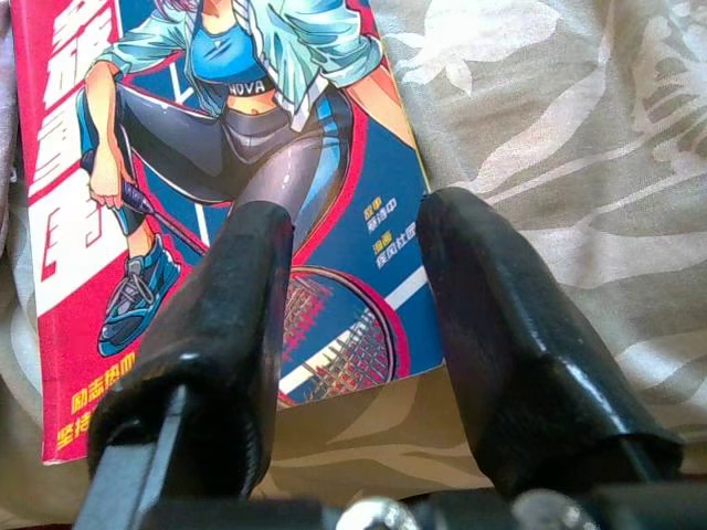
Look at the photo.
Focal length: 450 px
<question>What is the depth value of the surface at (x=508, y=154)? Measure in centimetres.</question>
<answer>Roughly 12.7 centimetres from the viewpoint.</answer>
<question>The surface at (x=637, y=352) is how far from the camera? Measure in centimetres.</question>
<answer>11.8 centimetres.</answer>
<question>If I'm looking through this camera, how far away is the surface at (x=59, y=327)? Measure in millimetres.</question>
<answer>Close to 159 millimetres.</answer>
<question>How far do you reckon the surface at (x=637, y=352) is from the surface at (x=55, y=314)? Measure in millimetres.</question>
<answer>Estimated: 191 millimetres.</answer>
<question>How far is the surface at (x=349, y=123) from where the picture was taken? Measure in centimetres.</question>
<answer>The surface at (x=349, y=123) sits about 13.8 centimetres away.</answer>
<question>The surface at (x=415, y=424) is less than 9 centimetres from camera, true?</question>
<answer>no</answer>
